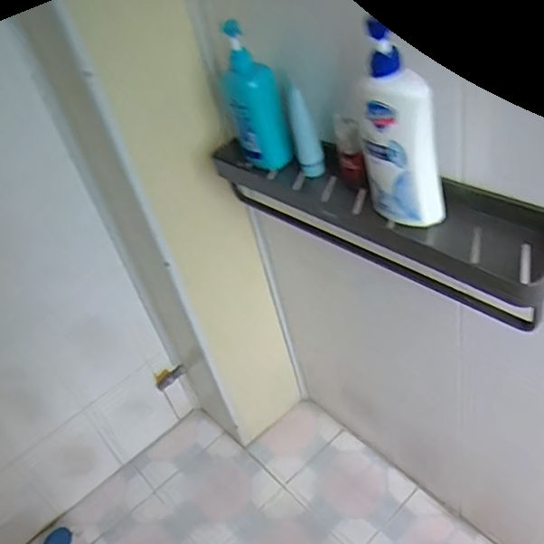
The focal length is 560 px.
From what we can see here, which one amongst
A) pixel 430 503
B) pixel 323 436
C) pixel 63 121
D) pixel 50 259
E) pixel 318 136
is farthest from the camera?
pixel 323 436

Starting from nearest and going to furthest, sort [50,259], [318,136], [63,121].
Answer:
1. [318,136]
2. [63,121]
3. [50,259]

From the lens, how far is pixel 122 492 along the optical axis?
4.985ft

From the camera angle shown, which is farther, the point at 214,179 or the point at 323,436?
the point at 323,436

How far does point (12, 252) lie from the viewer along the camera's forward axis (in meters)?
1.091

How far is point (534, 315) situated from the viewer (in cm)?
63.7

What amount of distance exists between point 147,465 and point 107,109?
1018 millimetres

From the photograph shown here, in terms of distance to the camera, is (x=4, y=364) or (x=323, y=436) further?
(x=323, y=436)

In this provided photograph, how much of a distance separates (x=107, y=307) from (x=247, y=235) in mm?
402

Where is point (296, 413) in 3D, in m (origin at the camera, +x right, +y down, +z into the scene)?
(0.070, 0.400, 1.581)

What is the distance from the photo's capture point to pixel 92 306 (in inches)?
53.55

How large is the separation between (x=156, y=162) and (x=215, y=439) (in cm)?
87.0

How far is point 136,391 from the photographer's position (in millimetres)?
1518

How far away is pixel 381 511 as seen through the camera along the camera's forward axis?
135.9 centimetres

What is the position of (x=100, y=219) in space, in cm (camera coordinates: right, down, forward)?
(-39.8, -12.3, 129.8)

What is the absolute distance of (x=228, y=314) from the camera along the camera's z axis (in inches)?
59.08

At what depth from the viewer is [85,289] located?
4.382ft

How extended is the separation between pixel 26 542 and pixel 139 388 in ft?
1.534

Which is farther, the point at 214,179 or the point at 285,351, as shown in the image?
the point at 285,351

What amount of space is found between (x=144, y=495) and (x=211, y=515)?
202 millimetres

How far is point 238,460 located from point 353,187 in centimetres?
96.9

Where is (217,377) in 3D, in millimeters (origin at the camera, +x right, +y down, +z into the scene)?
(-155, 298, 1582)

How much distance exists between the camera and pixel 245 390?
62.69 inches
